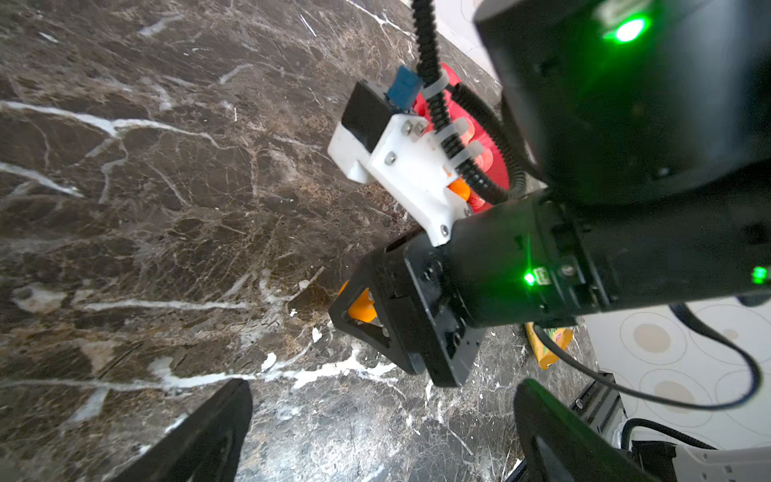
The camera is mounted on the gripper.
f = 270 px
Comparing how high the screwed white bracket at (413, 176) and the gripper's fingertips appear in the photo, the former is higher.
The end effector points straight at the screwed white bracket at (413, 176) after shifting 1 inch right and 2 inches up.
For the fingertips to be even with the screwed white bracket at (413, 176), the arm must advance 3 inches.
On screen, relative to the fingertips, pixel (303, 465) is lower.
